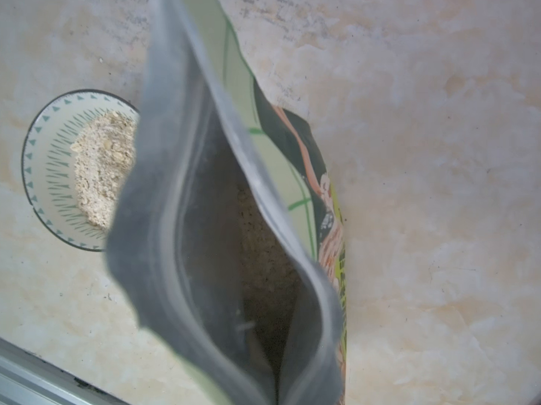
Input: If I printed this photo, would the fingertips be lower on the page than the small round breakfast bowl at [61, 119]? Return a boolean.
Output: True.
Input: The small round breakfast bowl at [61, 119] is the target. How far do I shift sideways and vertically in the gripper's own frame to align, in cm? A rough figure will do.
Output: Aligning the claw with the small round breakfast bowl at [61, 119] in gripper coordinates takes 18 centimeters left and 7 centimeters up.
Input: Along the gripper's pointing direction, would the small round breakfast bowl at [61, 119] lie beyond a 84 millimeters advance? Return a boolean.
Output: true
